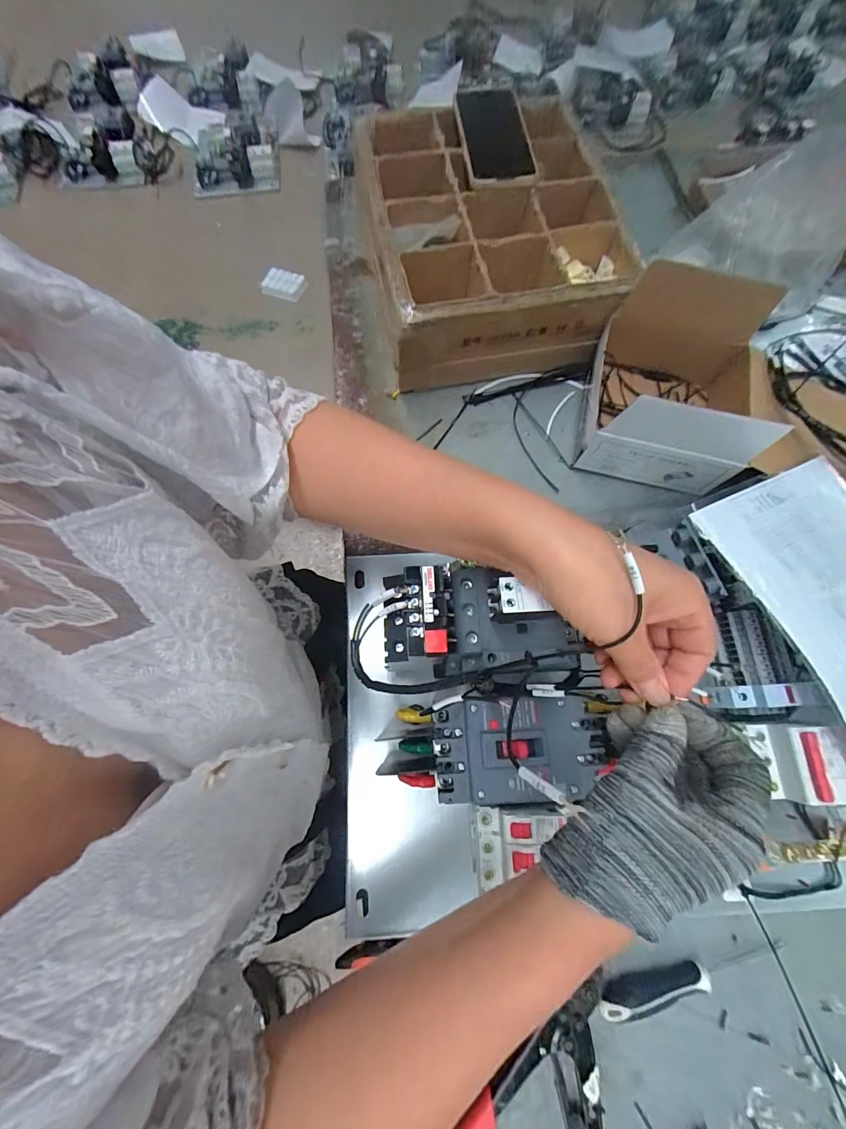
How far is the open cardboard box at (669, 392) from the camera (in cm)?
43.5
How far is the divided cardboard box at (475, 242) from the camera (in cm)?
50.2
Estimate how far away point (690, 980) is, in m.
0.316
